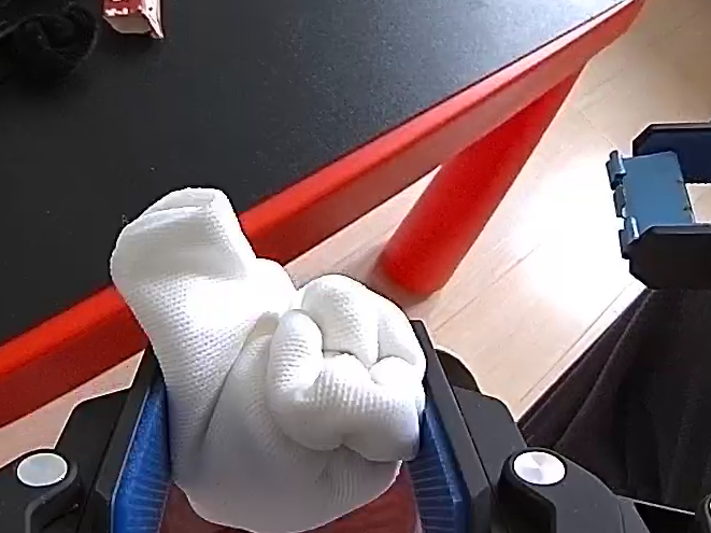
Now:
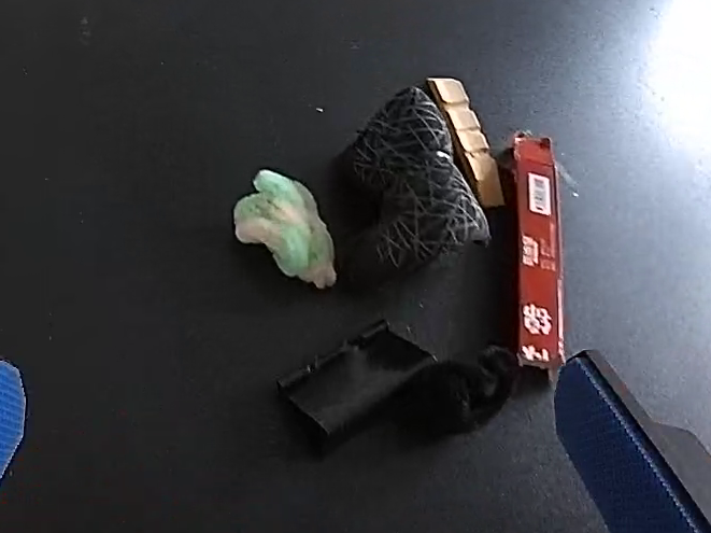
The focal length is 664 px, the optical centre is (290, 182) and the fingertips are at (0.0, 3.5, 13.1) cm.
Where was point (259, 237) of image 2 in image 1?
out of view
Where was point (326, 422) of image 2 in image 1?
out of view
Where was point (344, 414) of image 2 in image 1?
out of view
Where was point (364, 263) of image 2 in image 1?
out of view
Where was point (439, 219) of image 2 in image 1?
out of view
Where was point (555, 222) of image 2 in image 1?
out of view
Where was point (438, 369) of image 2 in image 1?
[23, 24]
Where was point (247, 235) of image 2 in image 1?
out of view
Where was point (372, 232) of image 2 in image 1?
out of view
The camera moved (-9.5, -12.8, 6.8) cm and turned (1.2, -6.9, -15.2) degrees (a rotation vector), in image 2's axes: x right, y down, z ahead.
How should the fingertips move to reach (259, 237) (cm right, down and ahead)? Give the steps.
In image 1: out of view, so can't triangulate
Depth by eye ≈ 19.4 cm
Right of the camera = (x - centre x) · depth / focal length = (259 - 290) · 19.4 / 664 = -0.9 cm
Down from the camera = (y - centre y) · depth / focal length = (237 - 182) · 19.4 / 664 = 1.6 cm
Offset = (right, down, depth) - fingertips = (-0.9, 1.6, 19.4) - (0.0, 3.5, 13.1) = (-0.9, -1.9, 6.3) cm
Is that point where the fingertips would close? no
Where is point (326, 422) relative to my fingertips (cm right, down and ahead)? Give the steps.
In image 1: out of view, so can't triangulate
Depth by eye ≈ 17.1 cm
Right of the camera ≈ 1.0 cm
Down from the camera ≈ 6.5 cm
Offset = (right, down, depth) - fingertips = (1.0, 6.5, 17.1) - (0.0, 3.5, 13.1) = (1.0, 3.0, 4.0) cm
Is that point where the fingertips would close? no
